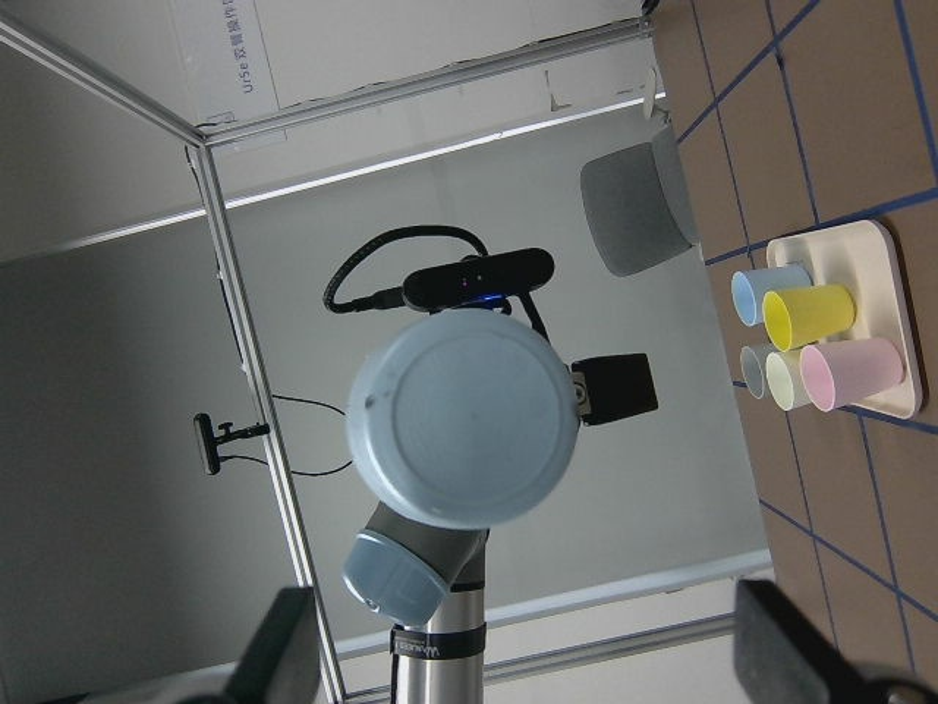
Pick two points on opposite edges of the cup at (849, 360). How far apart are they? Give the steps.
True span ~ 6.8 cm
Endpoints: (843, 340), (862, 398)
Apparent span = sqrt((862 - 843)**2 + (398 - 340)**2) = 61 px
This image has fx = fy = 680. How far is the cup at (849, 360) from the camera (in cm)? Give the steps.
Depth = focal length * true span / apparent span = 680 * 6.8 / 61 = 75.8 cm
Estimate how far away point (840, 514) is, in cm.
99.2
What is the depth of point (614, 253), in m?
2.128
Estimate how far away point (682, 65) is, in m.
1.197
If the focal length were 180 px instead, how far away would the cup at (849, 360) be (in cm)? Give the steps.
Depth = focal length * true span / apparent span = 180 * 6.8 / 61 = 20.1 cm
